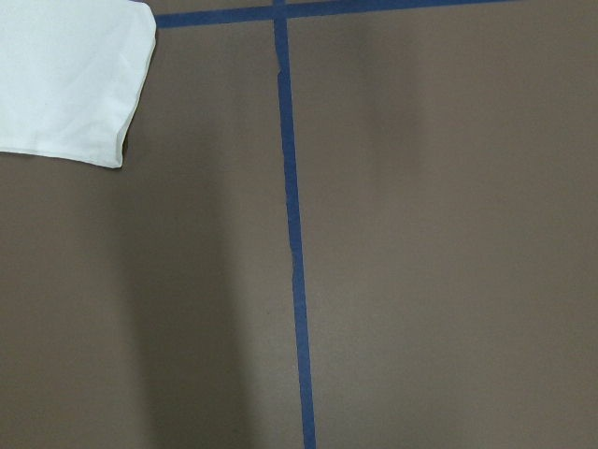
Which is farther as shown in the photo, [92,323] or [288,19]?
[92,323]

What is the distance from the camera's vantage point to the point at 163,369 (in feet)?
1.168

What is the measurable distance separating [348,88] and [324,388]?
0.242m

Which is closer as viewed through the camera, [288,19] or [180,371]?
[288,19]

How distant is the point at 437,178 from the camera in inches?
13.37

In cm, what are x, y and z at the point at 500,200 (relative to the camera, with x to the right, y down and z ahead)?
(15.8, -1.8, 34.1)

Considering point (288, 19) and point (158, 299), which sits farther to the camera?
point (158, 299)

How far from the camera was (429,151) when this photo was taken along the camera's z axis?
33.7 cm

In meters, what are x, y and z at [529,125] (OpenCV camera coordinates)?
(0.178, -0.075, 0.335)

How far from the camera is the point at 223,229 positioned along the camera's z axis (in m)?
0.345

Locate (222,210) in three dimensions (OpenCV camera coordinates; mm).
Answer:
(-61, -10, 343)

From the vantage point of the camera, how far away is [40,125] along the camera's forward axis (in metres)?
0.337

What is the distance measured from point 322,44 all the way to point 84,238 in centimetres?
24.2

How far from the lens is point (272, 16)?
0.328 meters

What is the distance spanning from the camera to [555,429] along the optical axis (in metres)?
0.358

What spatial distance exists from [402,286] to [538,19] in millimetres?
230

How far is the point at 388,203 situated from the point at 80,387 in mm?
295

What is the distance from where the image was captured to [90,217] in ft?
1.130

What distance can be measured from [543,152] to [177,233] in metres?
0.295

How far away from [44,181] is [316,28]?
0.244 meters

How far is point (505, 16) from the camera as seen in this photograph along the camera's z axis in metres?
0.327
